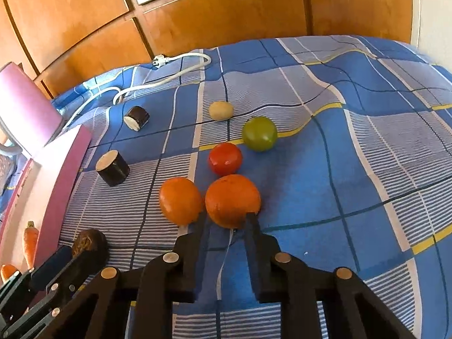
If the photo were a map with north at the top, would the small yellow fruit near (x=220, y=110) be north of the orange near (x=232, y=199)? yes
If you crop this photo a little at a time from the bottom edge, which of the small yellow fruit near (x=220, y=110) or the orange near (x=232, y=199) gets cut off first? the orange
